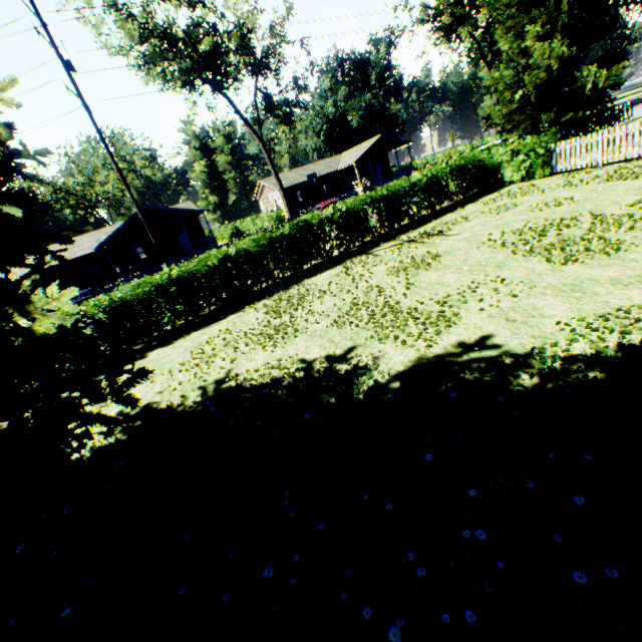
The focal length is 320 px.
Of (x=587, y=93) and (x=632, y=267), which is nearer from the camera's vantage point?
(x=632, y=267)

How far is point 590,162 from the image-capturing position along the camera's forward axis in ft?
44.6

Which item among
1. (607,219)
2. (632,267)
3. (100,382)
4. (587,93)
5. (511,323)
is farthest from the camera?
(587,93)

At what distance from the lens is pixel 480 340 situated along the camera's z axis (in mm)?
5129

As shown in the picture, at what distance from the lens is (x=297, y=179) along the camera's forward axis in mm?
46781

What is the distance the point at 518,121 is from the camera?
1970cm

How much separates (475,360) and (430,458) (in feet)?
6.36

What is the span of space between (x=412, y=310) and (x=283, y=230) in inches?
302

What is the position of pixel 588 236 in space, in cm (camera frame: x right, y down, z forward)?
(612, -194, 735)

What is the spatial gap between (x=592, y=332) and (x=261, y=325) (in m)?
7.25

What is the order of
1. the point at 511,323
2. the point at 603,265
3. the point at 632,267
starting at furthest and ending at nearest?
the point at 603,265 → the point at 632,267 → the point at 511,323

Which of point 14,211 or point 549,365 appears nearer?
point 549,365

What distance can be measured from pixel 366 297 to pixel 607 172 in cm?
1181

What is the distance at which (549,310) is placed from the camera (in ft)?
17.3

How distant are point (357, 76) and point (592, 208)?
61793 mm

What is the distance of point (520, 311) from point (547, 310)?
382 mm

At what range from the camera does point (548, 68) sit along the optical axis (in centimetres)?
1766

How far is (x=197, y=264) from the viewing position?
11.8 meters

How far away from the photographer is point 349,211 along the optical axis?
546 inches

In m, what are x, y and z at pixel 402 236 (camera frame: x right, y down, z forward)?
(3.52, -3.65, 13.80)

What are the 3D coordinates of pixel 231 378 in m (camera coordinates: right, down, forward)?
(-1.89, 1.22, 6.77)

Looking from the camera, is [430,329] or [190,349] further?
[190,349]

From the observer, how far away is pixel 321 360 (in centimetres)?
615
